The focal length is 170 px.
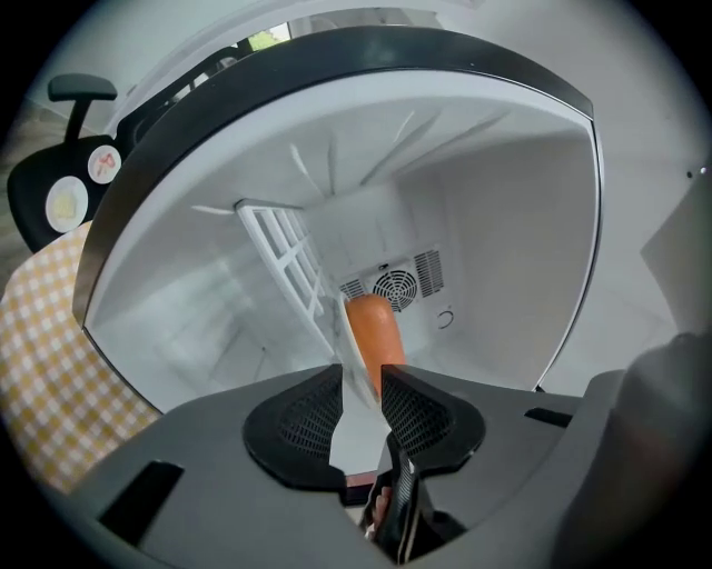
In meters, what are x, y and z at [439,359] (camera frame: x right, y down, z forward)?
(0.170, 0.165, 0.322)

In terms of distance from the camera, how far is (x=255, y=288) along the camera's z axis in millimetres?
254

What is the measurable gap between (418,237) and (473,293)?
151mm

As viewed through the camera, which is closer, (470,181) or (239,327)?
(470,181)

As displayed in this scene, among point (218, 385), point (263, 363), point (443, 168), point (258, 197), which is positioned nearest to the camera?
point (258, 197)

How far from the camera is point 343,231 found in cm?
24.5

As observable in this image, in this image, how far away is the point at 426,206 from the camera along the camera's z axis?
9.71 inches

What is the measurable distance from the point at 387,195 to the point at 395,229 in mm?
54

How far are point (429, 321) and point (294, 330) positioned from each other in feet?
0.911

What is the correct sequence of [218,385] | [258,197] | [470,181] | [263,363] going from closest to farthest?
1. [258,197]
2. [218,385]
3. [470,181]
4. [263,363]

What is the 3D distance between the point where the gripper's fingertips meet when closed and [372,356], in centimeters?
3.9

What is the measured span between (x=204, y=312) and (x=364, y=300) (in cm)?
20.8

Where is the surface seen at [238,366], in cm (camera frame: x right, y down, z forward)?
(-17.2, 11.8, 19.3)

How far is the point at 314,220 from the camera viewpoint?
232 mm

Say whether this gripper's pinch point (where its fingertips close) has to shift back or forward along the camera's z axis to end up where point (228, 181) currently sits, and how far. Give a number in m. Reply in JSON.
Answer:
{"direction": "back", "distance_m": 0.068}

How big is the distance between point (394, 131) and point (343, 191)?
0.154 m

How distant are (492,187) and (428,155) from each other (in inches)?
4.11

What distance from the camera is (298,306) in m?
0.092

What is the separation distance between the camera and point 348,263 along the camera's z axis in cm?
26.7

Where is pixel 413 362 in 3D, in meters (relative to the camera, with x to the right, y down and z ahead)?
(0.116, 0.176, 0.339)

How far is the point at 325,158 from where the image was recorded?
0.197ft

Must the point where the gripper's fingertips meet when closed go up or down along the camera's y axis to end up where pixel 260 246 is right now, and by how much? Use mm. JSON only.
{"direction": "up", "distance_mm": 72}

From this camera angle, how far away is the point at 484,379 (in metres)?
0.244

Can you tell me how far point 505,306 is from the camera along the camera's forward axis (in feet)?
0.677

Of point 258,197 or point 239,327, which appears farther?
point 239,327

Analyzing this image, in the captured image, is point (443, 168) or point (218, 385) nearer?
point (218, 385)

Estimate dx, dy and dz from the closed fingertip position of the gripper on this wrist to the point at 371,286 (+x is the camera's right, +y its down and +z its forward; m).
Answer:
(0.010, -0.047, 0.172)
